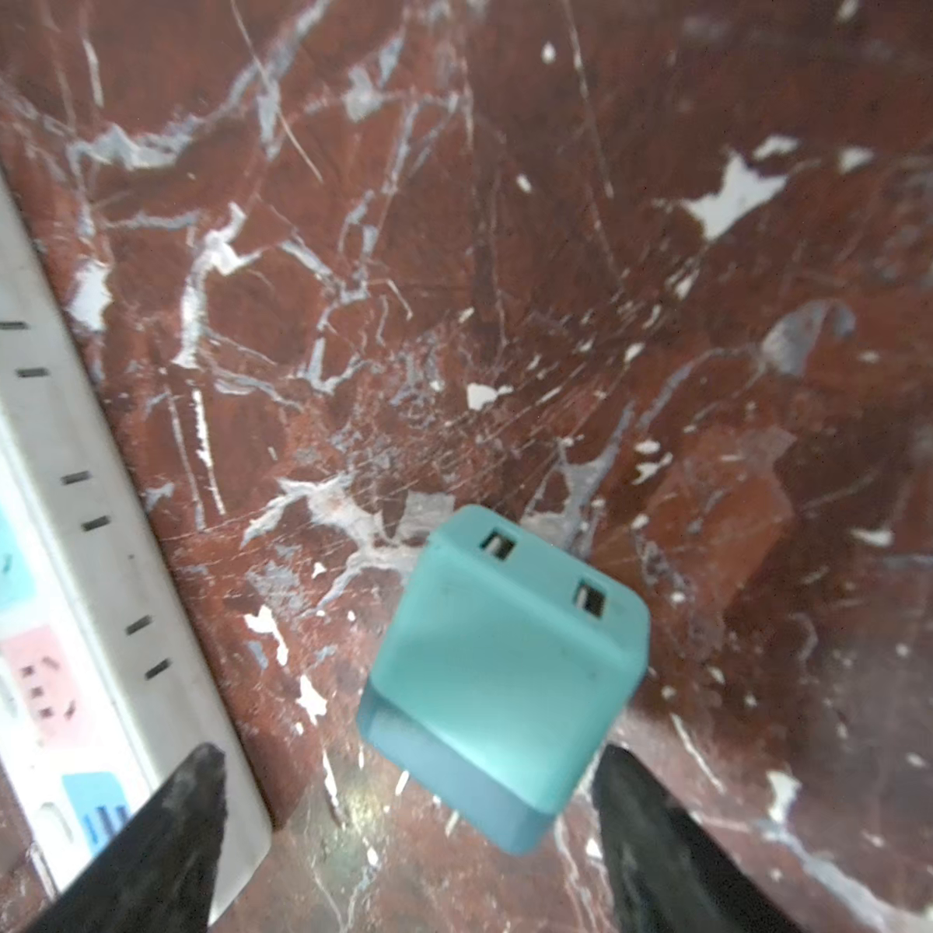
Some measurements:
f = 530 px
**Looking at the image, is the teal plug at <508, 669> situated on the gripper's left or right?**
To center on the teal plug at <508, 669>, the arm must translate right.

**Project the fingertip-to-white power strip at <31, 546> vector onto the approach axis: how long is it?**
The forward distance from the fingertips along the approach axis to the white power strip is 5.4 cm.

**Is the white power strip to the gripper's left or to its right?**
To bring the tool in line with the white power strip, nudge it left.

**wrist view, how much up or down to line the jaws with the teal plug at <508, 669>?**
In the eye-in-hand camera, the up/down gap between the gripper's aim and the teal plug at <508, 669> is 2.0 cm up.

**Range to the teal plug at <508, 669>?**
The teal plug at <508, 669> appears at a camera distance of 8.8 cm.

